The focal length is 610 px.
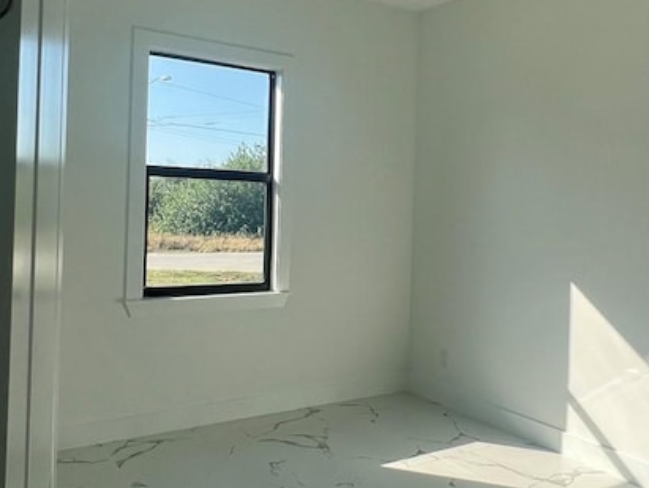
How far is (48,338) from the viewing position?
2.39 feet

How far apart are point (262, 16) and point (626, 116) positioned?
223cm

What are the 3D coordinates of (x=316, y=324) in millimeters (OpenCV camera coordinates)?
(-43, 530, 4134)

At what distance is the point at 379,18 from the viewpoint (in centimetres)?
418

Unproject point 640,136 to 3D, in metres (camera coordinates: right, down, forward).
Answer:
(1.57, -0.53, 2.88)

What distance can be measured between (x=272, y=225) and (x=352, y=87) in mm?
1084

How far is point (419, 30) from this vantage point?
170 inches

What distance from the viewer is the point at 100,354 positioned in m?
3.53

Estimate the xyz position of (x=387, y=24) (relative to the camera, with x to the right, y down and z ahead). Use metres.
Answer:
(0.45, -1.55, 4.22)

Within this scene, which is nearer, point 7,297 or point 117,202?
point 7,297

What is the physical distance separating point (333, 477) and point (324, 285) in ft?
4.62

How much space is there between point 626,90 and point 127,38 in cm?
267

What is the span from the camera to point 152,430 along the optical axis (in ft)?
12.0

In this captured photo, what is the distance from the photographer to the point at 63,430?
3.43 meters

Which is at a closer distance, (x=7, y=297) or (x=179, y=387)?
(x=7, y=297)

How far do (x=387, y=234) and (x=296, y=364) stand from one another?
109 cm

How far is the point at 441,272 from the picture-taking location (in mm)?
4186

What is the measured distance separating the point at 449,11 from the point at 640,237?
6.76ft

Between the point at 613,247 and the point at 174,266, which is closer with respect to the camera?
the point at 613,247

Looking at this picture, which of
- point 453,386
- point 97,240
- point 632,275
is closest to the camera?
point 632,275

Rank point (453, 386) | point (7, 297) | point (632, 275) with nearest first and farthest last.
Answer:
point (7, 297) < point (632, 275) < point (453, 386)

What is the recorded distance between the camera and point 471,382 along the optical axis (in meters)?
3.94

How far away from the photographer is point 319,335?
415cm
